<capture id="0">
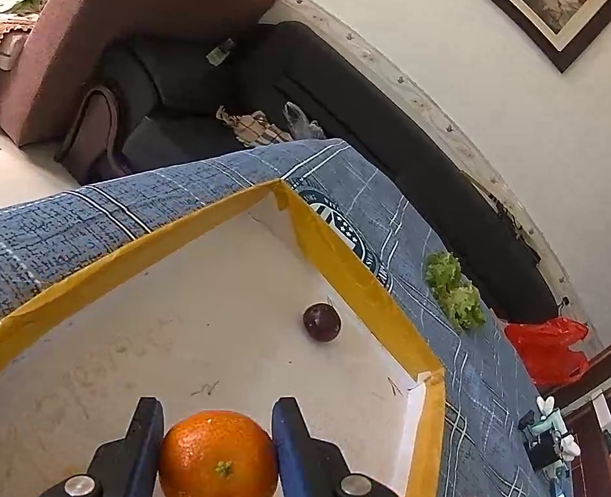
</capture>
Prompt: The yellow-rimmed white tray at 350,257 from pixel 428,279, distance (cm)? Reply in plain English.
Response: The segment joining the yellow-rimmed white tray at 350,257 and pixel 428,279 has a length of 28.7 cm.

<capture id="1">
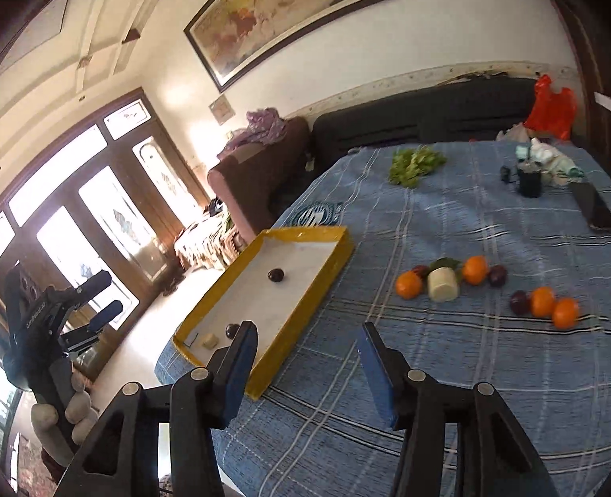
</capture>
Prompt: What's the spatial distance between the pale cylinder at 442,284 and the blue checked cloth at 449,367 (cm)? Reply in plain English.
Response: The segment joining the pale cylinder at 442,284 and the blue checked cloth at 449,367 has a length of 9.8 cm.

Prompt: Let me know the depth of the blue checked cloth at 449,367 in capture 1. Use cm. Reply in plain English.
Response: The picture puts the blue checked cloth at 449,367 in capture 1 at a depth of 20.2 cm.

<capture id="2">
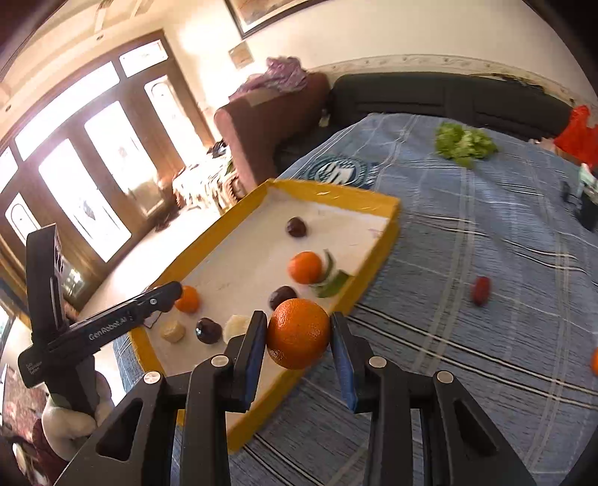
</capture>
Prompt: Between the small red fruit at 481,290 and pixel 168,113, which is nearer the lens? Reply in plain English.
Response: Checking pixel 168,113 against the small red fruit at 481,290, the one with less depth is the small red fruit at 481,290.

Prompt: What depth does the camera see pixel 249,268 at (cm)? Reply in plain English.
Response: The depth of pixel 249,268 is 29.7 cm.

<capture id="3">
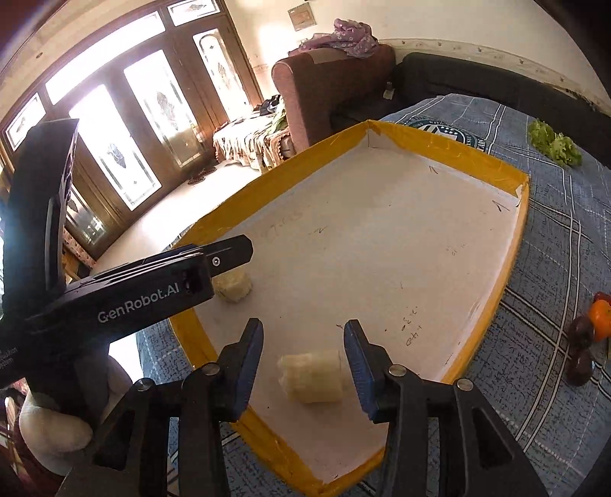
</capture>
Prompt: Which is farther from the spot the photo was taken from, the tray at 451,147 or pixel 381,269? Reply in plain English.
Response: Comparing pixel 381,269 and the tray at 451,147, the more distant object is the tray at 451,147.

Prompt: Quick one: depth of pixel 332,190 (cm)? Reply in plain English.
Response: The camera sees pixel 332,190 at a depth of 24.8 cm.

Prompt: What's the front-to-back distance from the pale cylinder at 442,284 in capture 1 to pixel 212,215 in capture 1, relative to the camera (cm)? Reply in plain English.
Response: The distance from the camera to pixel 212,215 in capture 1 minus the distance to the pale cylinder at 442,284 in capture 1 comes out to 233.2 cm.

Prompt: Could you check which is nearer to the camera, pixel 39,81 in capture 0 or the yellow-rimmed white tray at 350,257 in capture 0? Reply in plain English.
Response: Between pixel 39,81 in capture 0 and the yellow-rimmed white tray at 350,257 in capture 0, the lens is nearest to the yellow-rimmed white tray at 350,257 in capture 0.

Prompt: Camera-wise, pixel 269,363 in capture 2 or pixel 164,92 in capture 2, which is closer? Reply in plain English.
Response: In the comparison between pixel 269,363 in capture 2 and pixel 164,92 in capture 2, the closer to the camera is pixel 269,363 in capture 2.

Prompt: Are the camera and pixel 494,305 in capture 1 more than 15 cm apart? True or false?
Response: true

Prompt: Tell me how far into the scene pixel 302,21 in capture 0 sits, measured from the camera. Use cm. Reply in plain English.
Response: The distance from the camera to pixel 302,21 in capture 0 comes out to 167.7 cm.

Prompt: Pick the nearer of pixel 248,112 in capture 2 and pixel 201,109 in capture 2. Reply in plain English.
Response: Comparing how far pixel 248,112 in capture 2 and pixel 201,109 in capture 2 are from the camera, the nearer is pixel 248,112 in capture 2.

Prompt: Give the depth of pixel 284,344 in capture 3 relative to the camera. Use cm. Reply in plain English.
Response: Looking through the camera, pixel 284,344 in capture 3 is about 15.4 cm away.

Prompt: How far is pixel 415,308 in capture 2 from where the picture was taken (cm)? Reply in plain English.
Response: From the lens, pixel 415,308 in capture 2 is about 19.4 cm away.

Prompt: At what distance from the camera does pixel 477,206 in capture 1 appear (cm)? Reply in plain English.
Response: Pixel 477,206 in capture 1 lies at roughly 35.5 cm from the camera.

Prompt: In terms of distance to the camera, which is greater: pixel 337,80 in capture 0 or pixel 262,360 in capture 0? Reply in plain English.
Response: Comparing how far pixel 337,80 in capture 0 and pixel 262,360 in capture 0 are from the camera, the farther is pixel 337,80 in capture 0.

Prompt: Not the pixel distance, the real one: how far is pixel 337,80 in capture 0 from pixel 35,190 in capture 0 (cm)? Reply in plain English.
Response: The distance separating pixel 337,80 in capture 0 and pixel 35,190 in capture 0 is roughly 121.8 cm.

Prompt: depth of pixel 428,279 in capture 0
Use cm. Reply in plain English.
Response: The depth at pixel 428,279 in capture 0 is 58.8 cm.

